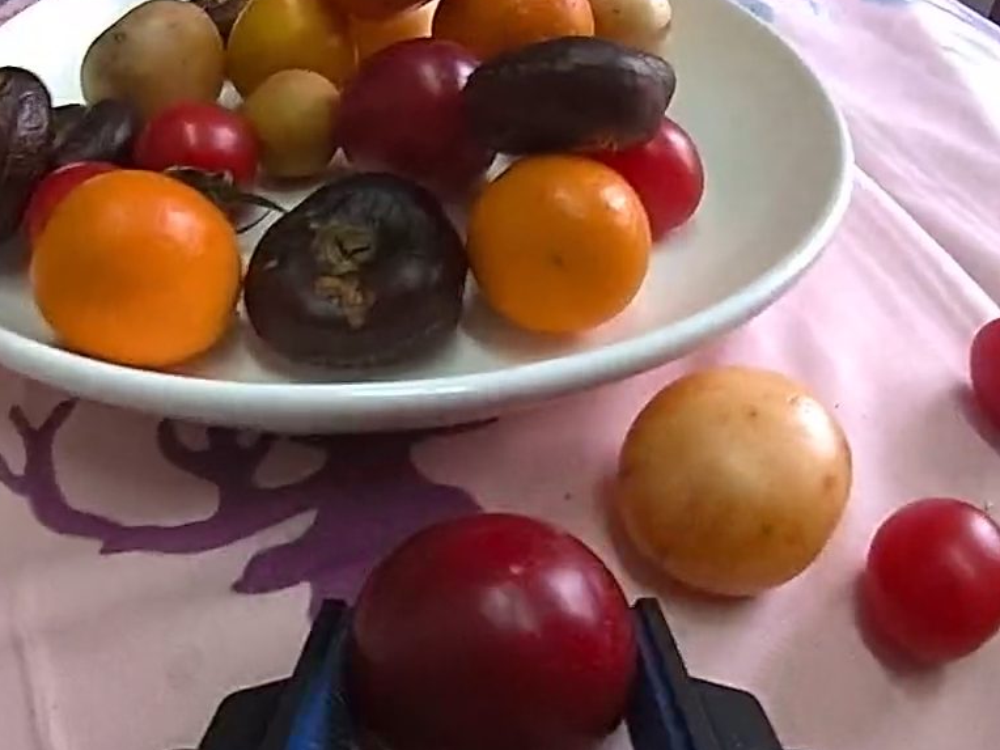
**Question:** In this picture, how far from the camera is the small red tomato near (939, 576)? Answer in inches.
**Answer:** 4.8

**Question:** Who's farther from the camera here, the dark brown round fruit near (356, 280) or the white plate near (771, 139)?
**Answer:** white plate

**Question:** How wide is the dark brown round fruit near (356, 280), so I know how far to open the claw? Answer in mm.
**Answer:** 42

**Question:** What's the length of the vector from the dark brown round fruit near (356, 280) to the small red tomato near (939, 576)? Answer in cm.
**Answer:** 11.7

